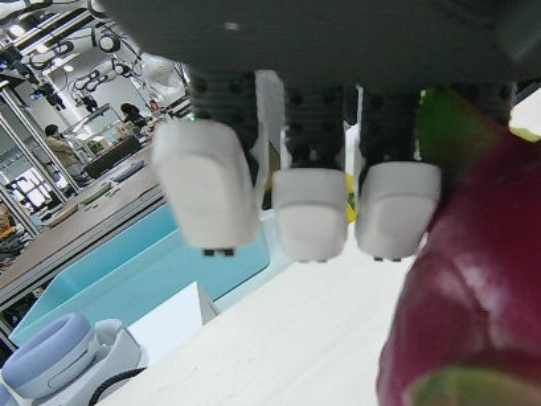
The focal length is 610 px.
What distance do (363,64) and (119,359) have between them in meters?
0.471

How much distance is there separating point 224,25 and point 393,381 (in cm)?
7.2

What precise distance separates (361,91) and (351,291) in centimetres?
24.7

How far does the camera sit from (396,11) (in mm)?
80

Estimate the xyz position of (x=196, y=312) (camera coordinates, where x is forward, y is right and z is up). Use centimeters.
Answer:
(56.7, -6.8, -10.2)

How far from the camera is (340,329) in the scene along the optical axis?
33.2 centimetres

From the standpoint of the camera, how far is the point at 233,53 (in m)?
0.093

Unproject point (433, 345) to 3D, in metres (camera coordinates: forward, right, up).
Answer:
(0.106, 0.029, -0.025)

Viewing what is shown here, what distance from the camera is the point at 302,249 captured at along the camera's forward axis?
0.479ft

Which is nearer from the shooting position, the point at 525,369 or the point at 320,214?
the point at 525,369

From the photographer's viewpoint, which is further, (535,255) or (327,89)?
(327,89)

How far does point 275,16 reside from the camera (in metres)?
0.083

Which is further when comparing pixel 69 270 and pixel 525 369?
pixel 69 270

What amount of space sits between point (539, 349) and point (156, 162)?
0.076m

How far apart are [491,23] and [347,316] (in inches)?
10.82

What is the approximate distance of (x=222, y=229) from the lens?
0.127 metres

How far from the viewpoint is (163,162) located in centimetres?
11.8

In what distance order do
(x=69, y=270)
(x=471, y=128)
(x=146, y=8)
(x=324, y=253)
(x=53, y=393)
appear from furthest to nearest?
1. (x=69, y=270)
2. (x=53, y=393)
3. (x=324, y=253)
4. (x=471, y=128)
5. (x=146, y=8)

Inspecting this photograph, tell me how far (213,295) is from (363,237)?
25.01 inches

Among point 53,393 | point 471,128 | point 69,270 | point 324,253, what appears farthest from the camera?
point 69,270

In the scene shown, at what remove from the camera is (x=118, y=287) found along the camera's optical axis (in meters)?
0.737

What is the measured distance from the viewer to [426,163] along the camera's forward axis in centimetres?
12.4

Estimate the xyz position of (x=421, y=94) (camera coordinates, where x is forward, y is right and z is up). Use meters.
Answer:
(0.129, 0.032, 0.023)
